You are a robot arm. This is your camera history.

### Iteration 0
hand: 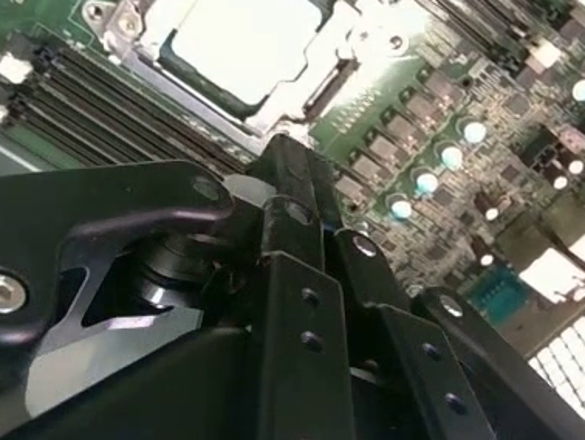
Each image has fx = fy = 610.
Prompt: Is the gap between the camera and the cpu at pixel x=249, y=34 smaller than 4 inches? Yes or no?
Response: No

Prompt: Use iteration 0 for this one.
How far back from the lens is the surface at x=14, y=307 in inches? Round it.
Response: 3

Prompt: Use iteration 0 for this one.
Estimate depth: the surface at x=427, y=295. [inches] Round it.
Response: 5


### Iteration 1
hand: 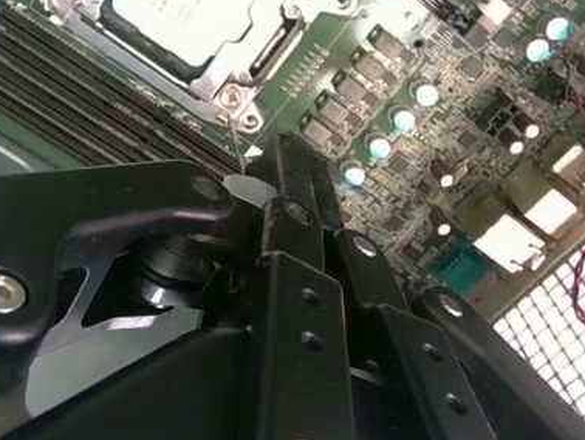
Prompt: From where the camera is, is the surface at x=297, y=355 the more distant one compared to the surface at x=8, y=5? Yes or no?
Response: No

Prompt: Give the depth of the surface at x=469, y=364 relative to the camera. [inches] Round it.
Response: 4

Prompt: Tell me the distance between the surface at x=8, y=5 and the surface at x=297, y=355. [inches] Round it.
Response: 8

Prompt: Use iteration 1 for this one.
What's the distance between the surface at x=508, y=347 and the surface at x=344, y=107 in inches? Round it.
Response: 5


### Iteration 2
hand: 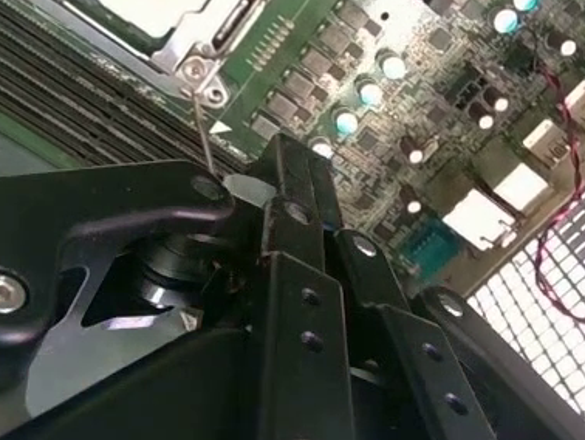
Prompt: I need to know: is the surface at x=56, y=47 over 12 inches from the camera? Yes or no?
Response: No

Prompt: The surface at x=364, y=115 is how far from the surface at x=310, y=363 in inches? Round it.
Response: 7

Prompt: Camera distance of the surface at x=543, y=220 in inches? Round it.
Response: 9

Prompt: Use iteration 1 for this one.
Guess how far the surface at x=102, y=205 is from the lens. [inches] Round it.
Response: 4


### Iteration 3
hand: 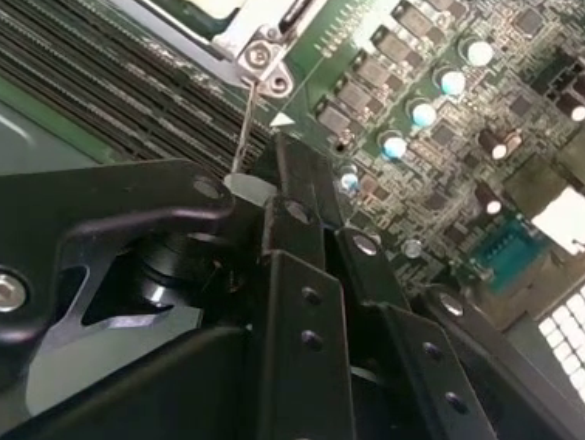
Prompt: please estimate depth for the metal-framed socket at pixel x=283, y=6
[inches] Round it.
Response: 8

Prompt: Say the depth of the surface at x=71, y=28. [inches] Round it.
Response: 8

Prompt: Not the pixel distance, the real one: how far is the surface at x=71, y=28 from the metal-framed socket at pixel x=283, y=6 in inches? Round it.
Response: 3

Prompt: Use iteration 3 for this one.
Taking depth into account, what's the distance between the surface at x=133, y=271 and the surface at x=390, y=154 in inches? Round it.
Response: 5

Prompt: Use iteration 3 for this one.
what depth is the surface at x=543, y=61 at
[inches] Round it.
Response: 8

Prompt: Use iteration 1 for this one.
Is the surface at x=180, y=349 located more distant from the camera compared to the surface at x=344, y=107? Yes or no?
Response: No

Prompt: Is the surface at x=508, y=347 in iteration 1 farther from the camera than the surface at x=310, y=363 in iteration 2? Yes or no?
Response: Yes

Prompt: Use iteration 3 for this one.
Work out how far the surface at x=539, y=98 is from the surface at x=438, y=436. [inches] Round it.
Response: 7

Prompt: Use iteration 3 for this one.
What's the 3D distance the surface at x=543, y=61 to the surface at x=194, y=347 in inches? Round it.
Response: 7

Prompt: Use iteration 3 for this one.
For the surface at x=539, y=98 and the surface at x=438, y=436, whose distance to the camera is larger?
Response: surface at x=539, y=98

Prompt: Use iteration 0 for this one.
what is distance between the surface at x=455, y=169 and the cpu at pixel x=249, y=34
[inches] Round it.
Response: 4

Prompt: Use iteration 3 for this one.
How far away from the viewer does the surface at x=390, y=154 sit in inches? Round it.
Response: 9

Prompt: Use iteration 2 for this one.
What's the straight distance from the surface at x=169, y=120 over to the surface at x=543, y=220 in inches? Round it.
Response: 6

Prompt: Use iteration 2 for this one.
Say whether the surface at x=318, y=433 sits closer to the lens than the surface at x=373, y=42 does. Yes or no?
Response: Yes

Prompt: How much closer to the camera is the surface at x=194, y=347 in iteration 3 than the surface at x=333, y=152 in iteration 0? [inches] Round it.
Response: 7

